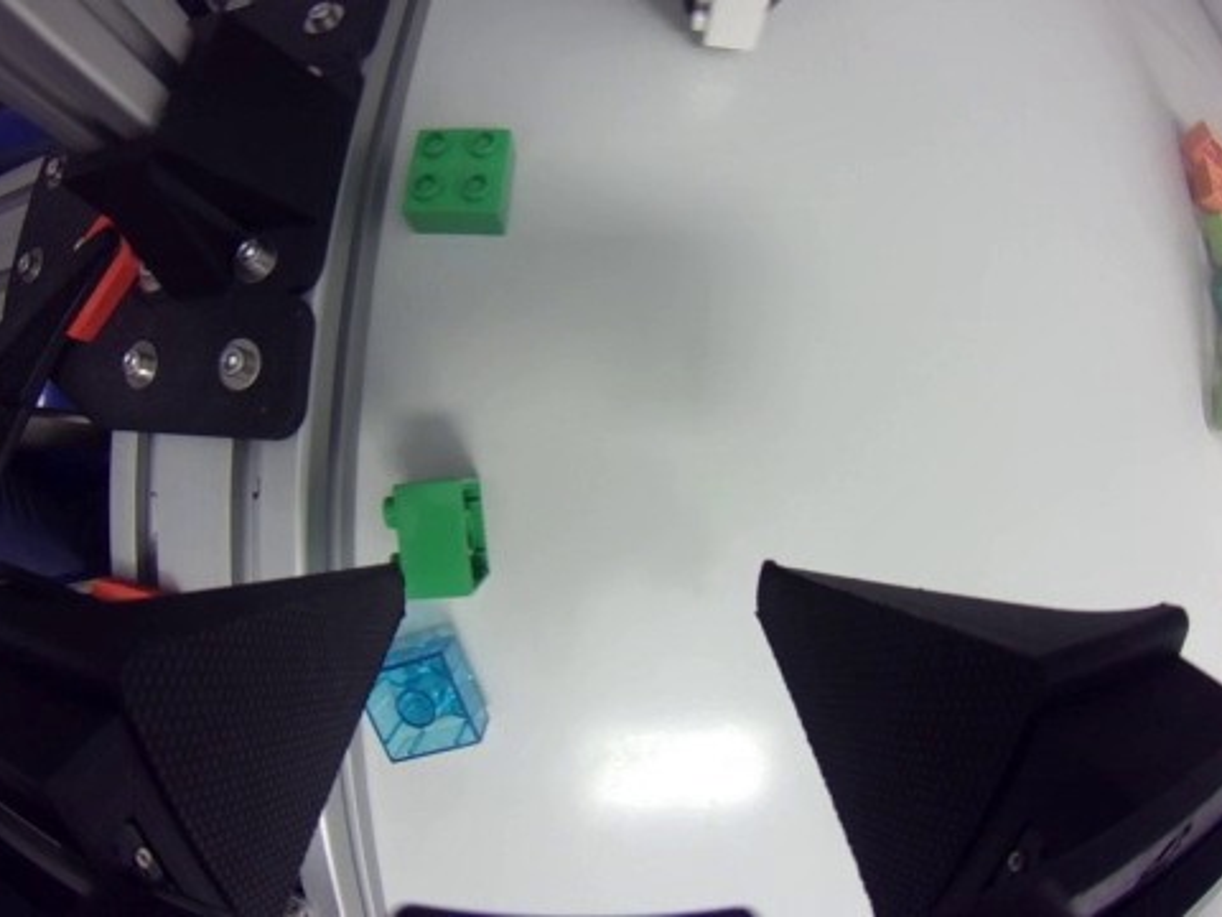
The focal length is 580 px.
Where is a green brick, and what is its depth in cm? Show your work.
Location: (434, 536)
Endpoints: (429, 480), (442, 599)
Span in pixels = √((442 − 429)² + (599 − 480)²) = 120 px
Physical span ≈ 3.2 cm
Depth = focal length × physical span ÷ span in pixels = 580 × 3.2 ÷ 120 = 15.5 cm
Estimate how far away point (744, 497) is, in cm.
18.1
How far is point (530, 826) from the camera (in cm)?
17.2
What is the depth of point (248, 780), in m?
0.05
